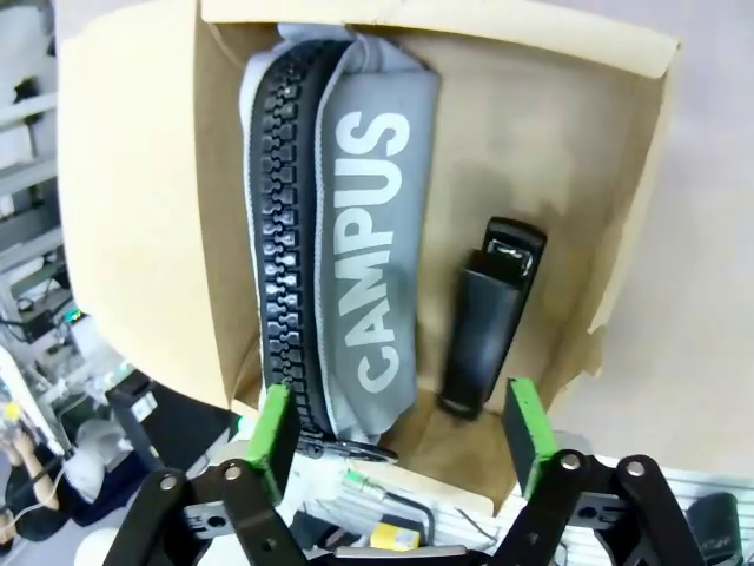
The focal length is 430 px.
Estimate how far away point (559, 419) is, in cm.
26.7
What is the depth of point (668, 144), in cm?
16.9
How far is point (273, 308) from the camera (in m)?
0.168
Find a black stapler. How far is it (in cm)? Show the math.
Position in the image: (482, 318)
Edges: (454, 307), (517, 329)
Size in the image = √((517 - 454)² + (329 - 307)²) = 67 px
True size ≈ 3.4 cm
Depth = focal length × true size / size in the image = 430 × 3.4 / 67 = 21.8 cm
